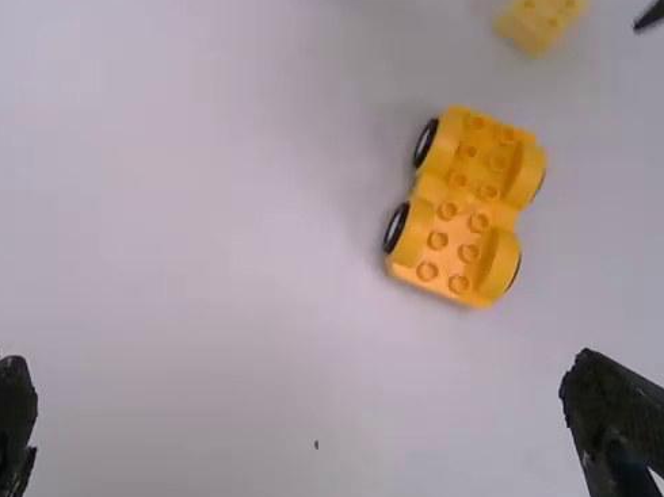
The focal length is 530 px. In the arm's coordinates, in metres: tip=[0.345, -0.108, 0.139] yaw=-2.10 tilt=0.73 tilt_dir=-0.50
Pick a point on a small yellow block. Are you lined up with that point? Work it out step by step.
Small yellow block: pixel (542, 14)
Spot straight below the gripper: (299, 359)
Gap right in the image: about 0.136 m
Gap up in the image: about 0.178 m
Image right, in the arm's axes = (cos(yaw), sin(yaw)) = (cos(-2.10), sin(-2.10)) = (-0.505, -0.863)
Image up, in the arm's axes = (-sin(yaw), cos(yaw)) = (0.863, -0.505)
Move = gap right * image right + gap up * image up = 0.136 * (-0.505, -0.863) + 0.178 * (0.863, -0.505) = (0.085, -0.207) m
Goal = tip + move = (0.345, -0.108) + (0.085, -0.207) = (0.430, -0.315) m
Distance to move = sqrt(0.085^2 + (-0.207)^2) = 0.224 m
Lined up (within 0.02 m)? 0.224 >= 0.02, so no
